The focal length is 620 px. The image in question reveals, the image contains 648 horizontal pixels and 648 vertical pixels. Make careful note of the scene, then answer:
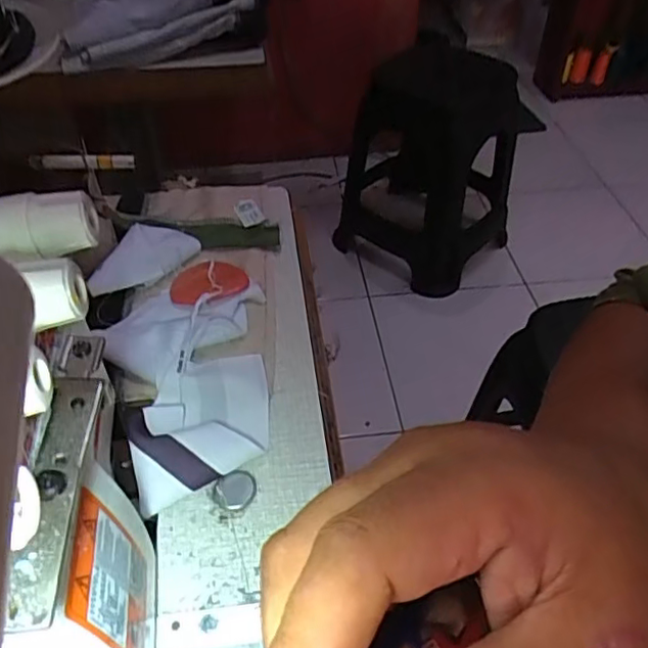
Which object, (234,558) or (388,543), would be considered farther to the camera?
(234,558)

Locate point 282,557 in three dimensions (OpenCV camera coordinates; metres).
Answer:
(-0.010, 0.057, 0.153)

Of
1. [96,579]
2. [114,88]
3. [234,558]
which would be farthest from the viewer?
[114,88]

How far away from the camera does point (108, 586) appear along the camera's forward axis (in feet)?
0.70

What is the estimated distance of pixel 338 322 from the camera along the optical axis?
4.892 feet

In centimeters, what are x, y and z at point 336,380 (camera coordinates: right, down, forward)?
(2.8, 12.5, 136.8)

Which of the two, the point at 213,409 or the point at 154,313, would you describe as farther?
the point at 154,313

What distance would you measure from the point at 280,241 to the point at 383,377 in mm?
976

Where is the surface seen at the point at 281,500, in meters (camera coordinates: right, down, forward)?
(-0.022, 0.091, 0.320)

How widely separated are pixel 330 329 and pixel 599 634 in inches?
52.13

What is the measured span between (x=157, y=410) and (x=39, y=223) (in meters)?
0.19

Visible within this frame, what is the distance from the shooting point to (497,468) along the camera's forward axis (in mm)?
149

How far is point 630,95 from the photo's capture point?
7.537 feet

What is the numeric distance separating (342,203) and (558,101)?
40.79 inches

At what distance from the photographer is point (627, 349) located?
1.002ft

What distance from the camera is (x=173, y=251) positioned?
0.44m

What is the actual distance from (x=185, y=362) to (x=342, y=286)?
1241 millimetres

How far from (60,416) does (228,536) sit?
142 mm

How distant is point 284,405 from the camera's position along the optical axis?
1.194 feet

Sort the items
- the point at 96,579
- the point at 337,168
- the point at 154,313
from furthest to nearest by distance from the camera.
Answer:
the point at 337,168 → the point at 154,313 → the point at 96,579

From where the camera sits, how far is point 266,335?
40.1 cm

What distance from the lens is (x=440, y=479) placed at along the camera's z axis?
0.15 m

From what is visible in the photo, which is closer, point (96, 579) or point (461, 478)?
point (461, 478)
